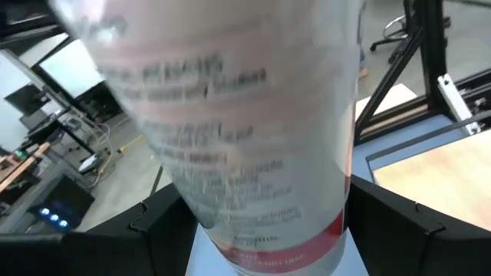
Does reaching the large can located at x=229, y=72 mean moving the hand left or right?
a) right
b) left
b
Robot, how far up or down in your own frame do you need to shift to line up with the large can located at x=229, y=72?
a) 2.0 inches down
b) 2.0 inches up
b
